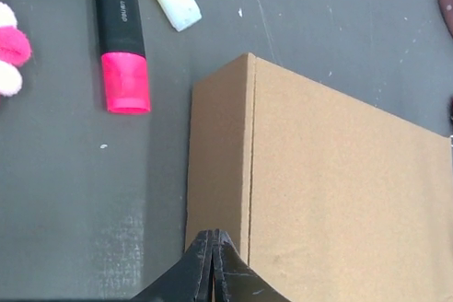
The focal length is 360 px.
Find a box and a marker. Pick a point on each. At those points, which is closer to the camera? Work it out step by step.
Box: at (329, 190), depth ≈ 22.9 cm
Marker: at (122, 50), depth ≈ 20.7 cm
Compare the depths: 20.7 < 22.9
Closer: marker
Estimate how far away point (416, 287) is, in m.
0.276
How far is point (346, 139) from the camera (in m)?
0.243
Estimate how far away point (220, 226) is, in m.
0.204
